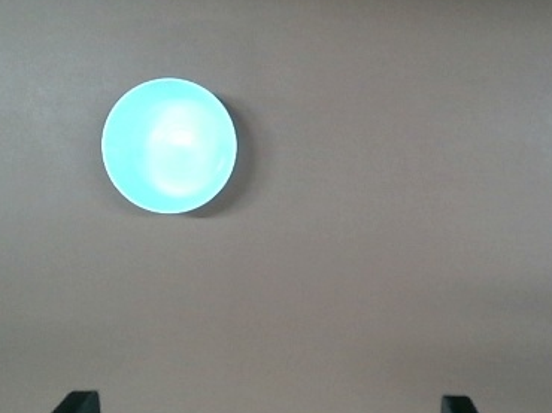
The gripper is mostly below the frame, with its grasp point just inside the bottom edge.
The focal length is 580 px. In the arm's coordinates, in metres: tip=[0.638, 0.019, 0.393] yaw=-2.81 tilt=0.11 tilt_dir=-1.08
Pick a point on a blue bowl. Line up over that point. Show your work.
Blue bowl: at (170, 146)
Where the gripper would land: (306, 255)
Offset right in the image ≈ -0.128 m
Offset up in the image ≈ 0.105 m
Image right, in the arm's axes = (cos(yaw), sin(yaw)) = (cos(-2.81), sin(-2.81)) = (-0.946, -0.326)
Image up, in the arm's axes = (-sin(yaw), cos(yaw)) = (0.326, -0.946)
Move = offset right × image right + offset up × image up = -0.128 × (-0.946, -0.326) + 0.105 × (0.326, -0.946) = (0.155, -0.058) m
New position = tip + move = (0.638, 0.019) + (0.155, -0.058) = (0.793, -0.039) m
Length of the move = √(0.155² + (-0.058)²) = 0.165 m
Lined up already (within 0.02 m)? 0.165 ≥ 0.02, so no
